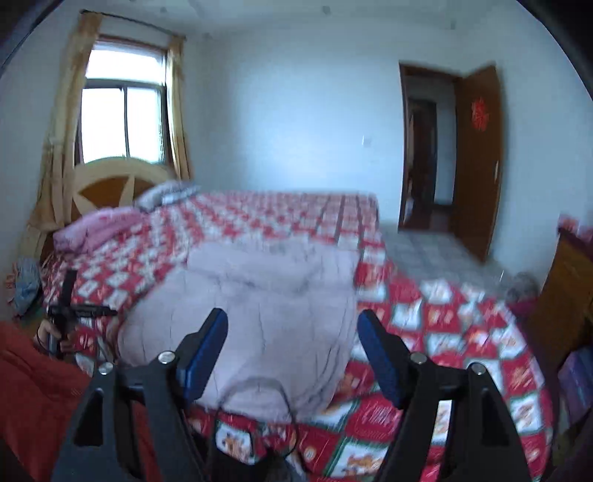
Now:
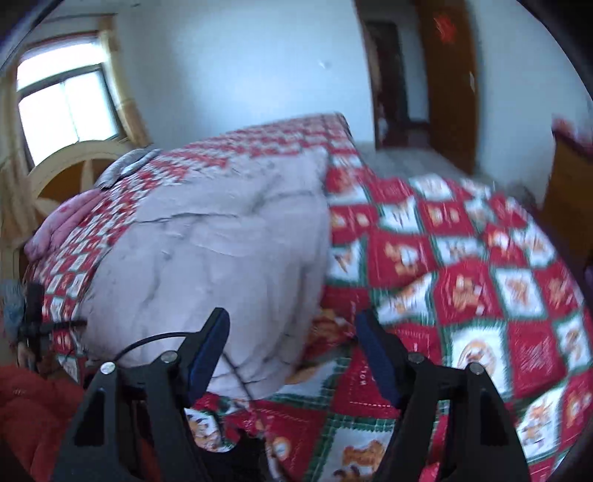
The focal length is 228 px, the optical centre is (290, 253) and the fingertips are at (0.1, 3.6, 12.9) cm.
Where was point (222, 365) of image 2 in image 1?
[279, 398]
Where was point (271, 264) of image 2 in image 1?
[313, 339]
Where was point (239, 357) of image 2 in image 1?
[291, 395]
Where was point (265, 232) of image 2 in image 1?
[308, 313]
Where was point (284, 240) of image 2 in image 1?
[323, 323]
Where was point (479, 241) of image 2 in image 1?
[461, 338]
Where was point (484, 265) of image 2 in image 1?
[459, 357]
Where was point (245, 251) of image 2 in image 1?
[292, 325]
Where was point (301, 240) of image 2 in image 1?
[336, 326]
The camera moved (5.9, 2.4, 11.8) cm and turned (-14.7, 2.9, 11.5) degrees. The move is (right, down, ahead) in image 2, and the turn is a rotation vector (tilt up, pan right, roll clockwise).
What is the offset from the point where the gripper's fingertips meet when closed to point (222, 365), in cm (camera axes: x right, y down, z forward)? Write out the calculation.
Match in image 1: (279, 398)
Lens distortion: too large to triangulate
Estimated depth ~ 17.6 cm
Right of the camera ~ -6.0 cm
Down from the camera ~ 9.8 cm
Offset = (right, down, depth) - fingertips = (-6.0, 9.8, 17.6) - (0.1, 3.6, 12.9) = (-6.1, 6.2, 4.7) cm
Between the fingers? no
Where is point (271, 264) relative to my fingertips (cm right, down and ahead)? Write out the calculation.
Match in image 1: (313, 339)
Lens distortion: too large to triangulate
Estimated depth ~ 24.4 cm
Right of the camera = (x - centre x) * depth / focal length = (271 - 290) * 24.4 / 228 = -2.0 cm
Down from the camera = (y - centre y) * depth / focal length = (264 - 253) * 24.4 / 228 = 1.2 cm
Offset = (right, down, depth) - fingertips = (-2.0, 1.2, 24.4) - (0.1, 3.6, 12.9) = (-2.1, -2.4, 11.5) cm
Between the fingers? no
